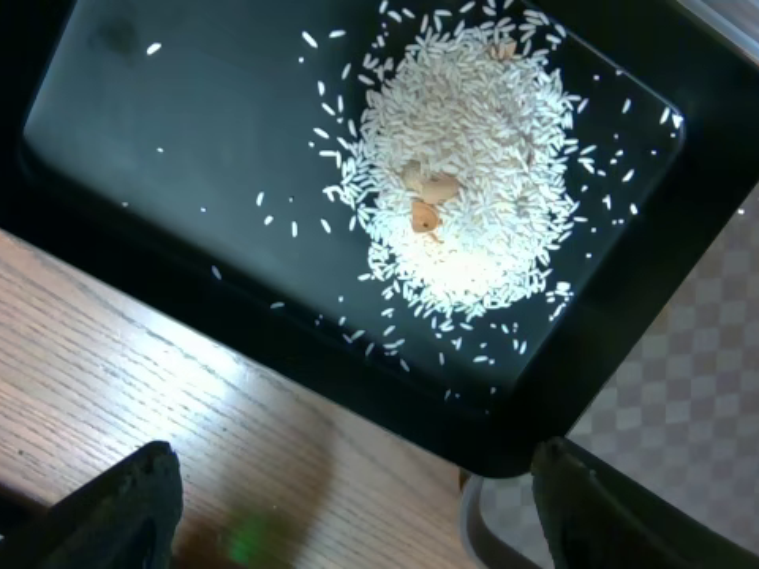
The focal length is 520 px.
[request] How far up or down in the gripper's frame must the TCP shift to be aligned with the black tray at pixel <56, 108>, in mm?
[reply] Up: 45 mm.
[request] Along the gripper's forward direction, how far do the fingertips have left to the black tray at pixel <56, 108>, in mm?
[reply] 150 mm.
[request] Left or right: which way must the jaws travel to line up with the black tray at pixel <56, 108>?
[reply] Left.
